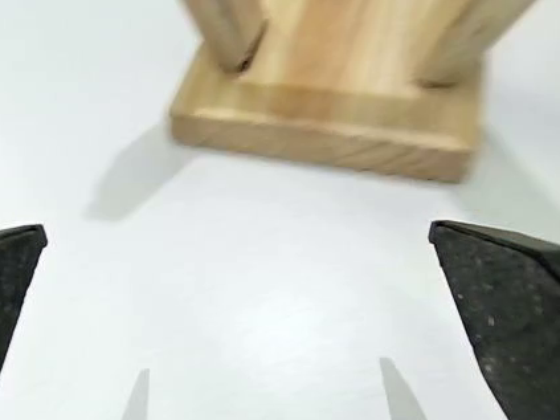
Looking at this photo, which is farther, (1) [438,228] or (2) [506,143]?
(2) [506,143]

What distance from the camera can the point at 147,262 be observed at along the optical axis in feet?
0.580

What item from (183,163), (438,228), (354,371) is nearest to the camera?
(438,228)

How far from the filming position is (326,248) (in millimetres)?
168

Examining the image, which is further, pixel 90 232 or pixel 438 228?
pixel 90 232

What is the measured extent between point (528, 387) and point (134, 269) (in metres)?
0.152

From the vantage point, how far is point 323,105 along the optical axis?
18.3cm

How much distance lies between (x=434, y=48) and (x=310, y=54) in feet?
0.192

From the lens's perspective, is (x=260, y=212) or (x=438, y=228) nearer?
(x=438, y=228)

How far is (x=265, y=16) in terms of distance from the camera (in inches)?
8.38

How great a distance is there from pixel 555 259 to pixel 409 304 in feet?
0.297

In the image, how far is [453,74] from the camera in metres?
0.177

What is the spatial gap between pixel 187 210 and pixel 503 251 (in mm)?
143

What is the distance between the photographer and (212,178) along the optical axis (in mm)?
196

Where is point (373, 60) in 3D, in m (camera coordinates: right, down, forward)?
(0.044, -0.071, 0.194)

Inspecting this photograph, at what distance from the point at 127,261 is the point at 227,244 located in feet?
0.150

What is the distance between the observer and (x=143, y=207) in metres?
0.192

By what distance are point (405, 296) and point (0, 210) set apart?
0.194 meters

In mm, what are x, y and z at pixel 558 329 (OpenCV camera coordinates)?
(42, 18, 61)

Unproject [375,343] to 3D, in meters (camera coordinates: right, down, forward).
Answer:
(0.035, 0.050, 0.148)

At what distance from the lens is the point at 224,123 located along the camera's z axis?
0.618 feet

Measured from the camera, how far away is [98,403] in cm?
14.8

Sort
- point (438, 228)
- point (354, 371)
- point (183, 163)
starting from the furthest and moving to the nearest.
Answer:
1. point (183, 163)
2. point (354, 371)
3. point (438, 228)
